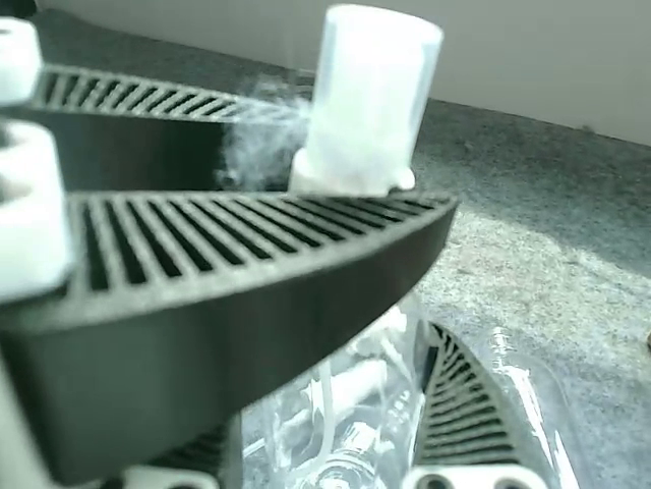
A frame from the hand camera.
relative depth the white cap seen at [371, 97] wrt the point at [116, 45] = -476 mm
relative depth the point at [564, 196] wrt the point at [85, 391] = 301 mm
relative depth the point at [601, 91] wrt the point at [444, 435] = 298 mm
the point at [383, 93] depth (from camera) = 71 mm
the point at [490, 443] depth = 81 mm
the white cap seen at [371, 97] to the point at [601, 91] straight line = 393 mm
